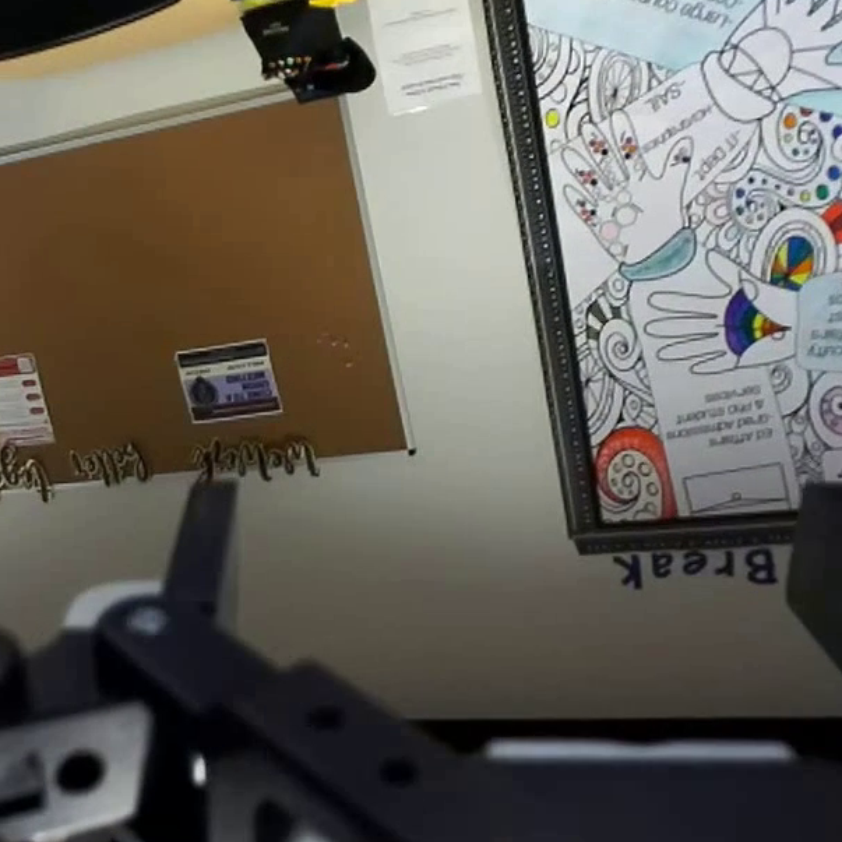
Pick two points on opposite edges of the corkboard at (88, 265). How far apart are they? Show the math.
Actual size ≈ 90.2 cm
Endpoints: (65, 150), (124, 442)
Apparent size = √((124 − 65)² + (442 − 150)²) = 298 px
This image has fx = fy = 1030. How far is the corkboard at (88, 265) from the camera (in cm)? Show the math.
Depth = focal length × actual size / apparent size = 1030 × 90.2 / 298 = 311.8 cm
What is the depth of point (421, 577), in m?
3.068
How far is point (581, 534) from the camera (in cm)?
287.6
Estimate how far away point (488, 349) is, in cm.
279.0
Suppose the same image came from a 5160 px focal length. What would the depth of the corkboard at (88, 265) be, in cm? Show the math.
Depth = focal length × actual size / apparent size = 5160 × 90.2 / 298 = 1561.9 cm
